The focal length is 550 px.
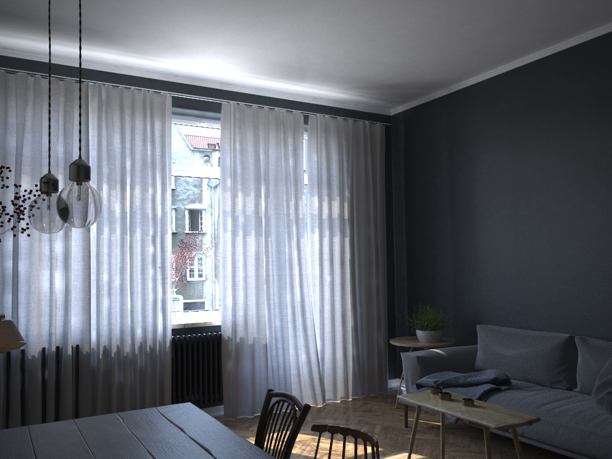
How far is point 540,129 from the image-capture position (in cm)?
441

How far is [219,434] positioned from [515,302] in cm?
335

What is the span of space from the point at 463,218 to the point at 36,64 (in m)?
3.85

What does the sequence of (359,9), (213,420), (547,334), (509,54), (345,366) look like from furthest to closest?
1. (345,366)
2. (509,54)
3. (547,334)
4. (359,9)
5. (213,420)

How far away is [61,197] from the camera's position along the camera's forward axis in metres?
1.35

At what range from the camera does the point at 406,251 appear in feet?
19.0

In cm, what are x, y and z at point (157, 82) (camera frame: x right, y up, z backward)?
(-128, 127, -476)

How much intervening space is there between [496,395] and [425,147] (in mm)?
2702

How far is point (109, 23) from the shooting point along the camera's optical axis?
3.79 meters

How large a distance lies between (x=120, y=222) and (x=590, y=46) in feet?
12.5

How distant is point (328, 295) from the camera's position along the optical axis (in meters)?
5.30

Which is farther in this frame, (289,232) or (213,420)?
(289,232)

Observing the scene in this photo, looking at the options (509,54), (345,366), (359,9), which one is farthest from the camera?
(345,366)

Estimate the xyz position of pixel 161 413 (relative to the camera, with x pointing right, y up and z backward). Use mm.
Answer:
(-590, -755, -2231)

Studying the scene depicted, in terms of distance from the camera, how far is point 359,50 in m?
4.34

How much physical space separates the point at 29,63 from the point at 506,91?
388 cm

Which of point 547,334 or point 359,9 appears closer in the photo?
point 359,9

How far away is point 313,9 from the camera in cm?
363

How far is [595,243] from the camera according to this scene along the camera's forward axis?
3981 millimetres

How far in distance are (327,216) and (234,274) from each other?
1.14 meters

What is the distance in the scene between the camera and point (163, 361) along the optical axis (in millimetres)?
4416

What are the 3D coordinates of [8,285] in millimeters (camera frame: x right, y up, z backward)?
(-2155, -410, -3969)

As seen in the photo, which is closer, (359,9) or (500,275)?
(359,9)
